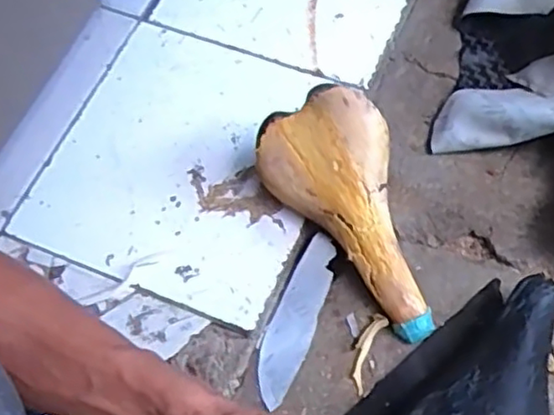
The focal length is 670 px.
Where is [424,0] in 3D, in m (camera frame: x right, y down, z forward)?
(0.179, -0.252, 0.799)

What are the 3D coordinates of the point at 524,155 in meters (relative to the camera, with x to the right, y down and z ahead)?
(0.261, -0.055, 0.685)

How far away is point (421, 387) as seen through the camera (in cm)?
58.6

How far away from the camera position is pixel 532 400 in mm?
546

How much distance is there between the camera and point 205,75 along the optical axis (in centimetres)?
78.3

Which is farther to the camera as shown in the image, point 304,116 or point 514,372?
point 304,116

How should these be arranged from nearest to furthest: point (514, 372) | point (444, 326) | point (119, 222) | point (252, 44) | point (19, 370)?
point (19, 370) < point (514, 372) < point (444, 326) < point (119, 222) < point (252, 44)

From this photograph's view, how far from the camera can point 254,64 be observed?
2.566ft

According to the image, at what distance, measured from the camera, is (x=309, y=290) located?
66.8 cm

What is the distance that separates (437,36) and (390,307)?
34.5 cm

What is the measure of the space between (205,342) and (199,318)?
2.5cm

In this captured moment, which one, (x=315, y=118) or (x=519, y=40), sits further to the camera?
(x=519, y=40)

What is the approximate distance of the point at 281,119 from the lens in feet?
2.151

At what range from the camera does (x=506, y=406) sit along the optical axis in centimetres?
53.3

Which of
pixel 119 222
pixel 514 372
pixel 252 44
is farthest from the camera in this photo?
pixel 252 44

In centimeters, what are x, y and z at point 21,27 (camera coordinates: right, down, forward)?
(-25.4, -18.1, 70.5)

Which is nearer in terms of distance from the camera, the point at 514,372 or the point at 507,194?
the point at 514,372

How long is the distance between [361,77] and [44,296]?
18.34 inches

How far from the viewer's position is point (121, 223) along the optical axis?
71.8cm

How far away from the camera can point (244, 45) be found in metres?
0.799

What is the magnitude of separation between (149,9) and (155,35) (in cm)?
3.7

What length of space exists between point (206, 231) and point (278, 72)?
0.675 feet

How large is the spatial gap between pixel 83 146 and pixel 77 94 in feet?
0.227
